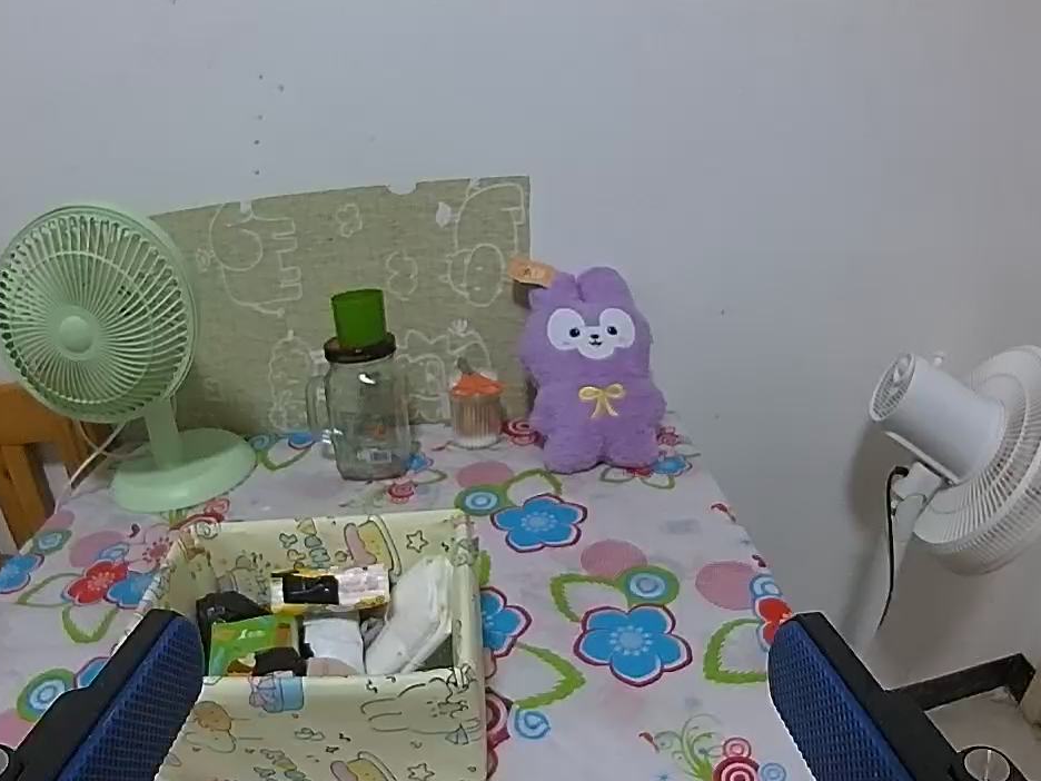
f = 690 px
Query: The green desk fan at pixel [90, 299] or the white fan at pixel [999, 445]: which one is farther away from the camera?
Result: the white fan
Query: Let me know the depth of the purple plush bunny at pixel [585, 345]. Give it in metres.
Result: 0.683 m
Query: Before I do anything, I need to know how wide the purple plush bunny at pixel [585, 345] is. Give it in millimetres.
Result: 119 mm
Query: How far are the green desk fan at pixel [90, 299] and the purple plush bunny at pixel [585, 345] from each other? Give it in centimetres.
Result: 47.5 cm
